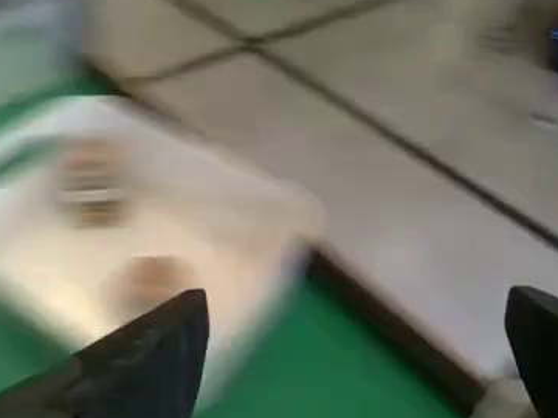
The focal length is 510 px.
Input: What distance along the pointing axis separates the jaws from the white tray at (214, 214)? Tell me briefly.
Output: Approximately 24.4cm.
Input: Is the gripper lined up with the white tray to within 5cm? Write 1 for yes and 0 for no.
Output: 0
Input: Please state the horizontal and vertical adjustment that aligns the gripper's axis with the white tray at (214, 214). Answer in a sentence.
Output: Move the gripper 7.4cm left and 5.6cm down.
